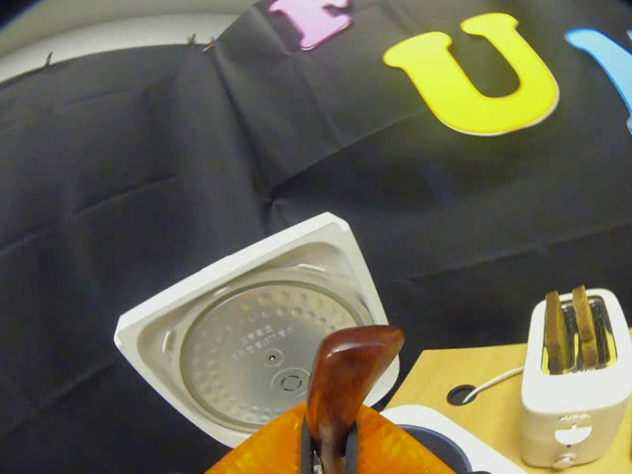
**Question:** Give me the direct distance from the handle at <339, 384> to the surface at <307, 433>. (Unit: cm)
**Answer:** 3.4 centimetres

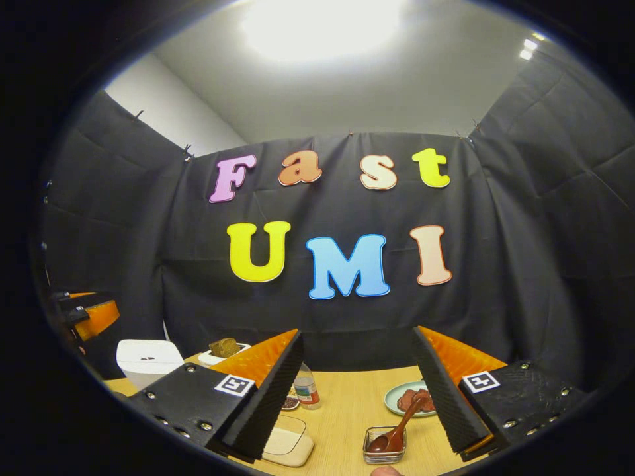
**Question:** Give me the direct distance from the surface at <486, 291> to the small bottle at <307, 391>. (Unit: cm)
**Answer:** 87.4 centimetres

